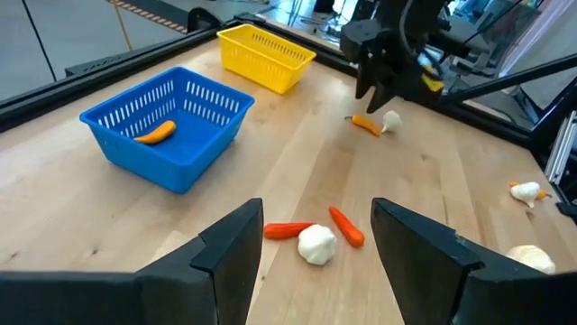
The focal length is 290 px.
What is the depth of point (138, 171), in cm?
28.8
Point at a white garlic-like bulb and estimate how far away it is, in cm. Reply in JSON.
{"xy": [524, 190], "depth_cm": 46.1}
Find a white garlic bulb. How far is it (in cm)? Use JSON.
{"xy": [317, 238], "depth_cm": 27.1}
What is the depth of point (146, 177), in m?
0.292
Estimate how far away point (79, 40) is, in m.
2.071
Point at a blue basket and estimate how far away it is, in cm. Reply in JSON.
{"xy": [181, 97], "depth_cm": 38.4}
